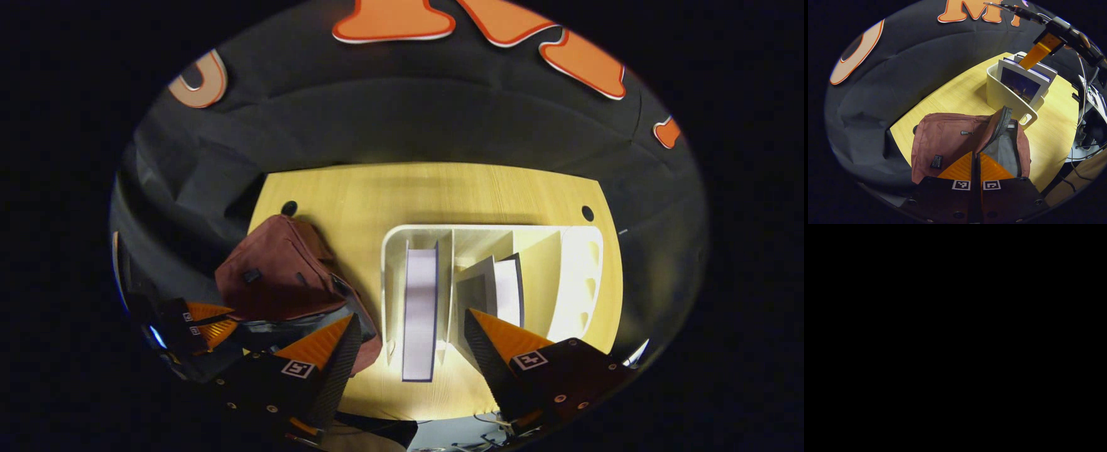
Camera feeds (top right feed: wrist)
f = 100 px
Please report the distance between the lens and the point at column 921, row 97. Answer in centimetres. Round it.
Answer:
47
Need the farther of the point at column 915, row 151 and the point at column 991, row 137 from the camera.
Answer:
point at column 915, row 151
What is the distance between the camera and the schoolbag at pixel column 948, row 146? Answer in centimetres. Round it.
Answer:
28
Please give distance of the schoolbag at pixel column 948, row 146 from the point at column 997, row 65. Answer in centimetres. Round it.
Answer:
37
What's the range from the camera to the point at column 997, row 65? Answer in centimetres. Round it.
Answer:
32
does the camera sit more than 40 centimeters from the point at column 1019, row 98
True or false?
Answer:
False
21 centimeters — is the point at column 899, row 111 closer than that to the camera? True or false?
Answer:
False
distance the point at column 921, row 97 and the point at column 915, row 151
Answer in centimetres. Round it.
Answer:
30
